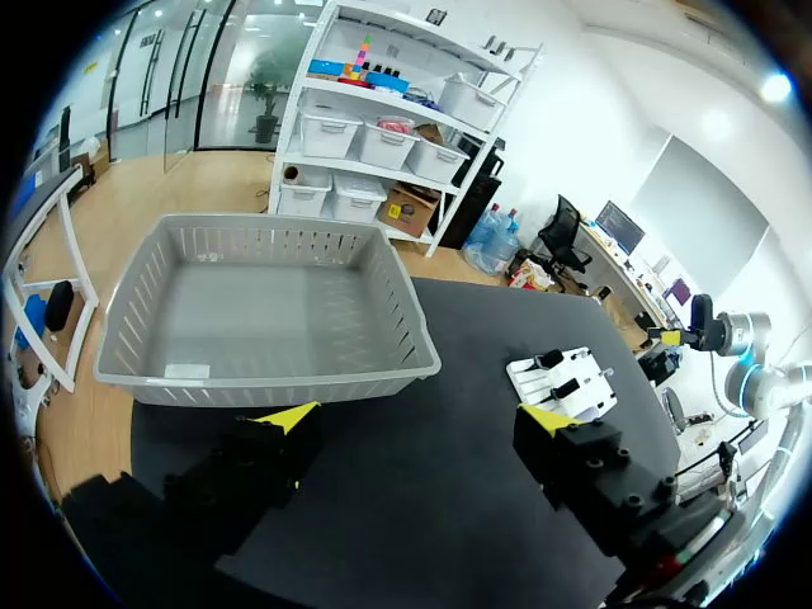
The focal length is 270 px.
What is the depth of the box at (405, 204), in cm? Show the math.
Real size: about 30.7 cm
Edge pixels: (388, 196), (431, 216)
Size in pixels = sqrt((431 - 388)^2 + (216 - 196)^2) = 47 px
Depth = focal length * real size / size in pixels = 270 * 30.7 / 47 = 176.4 cm
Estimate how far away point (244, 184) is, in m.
1.76
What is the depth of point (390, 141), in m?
1.20
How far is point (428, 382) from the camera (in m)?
0.33
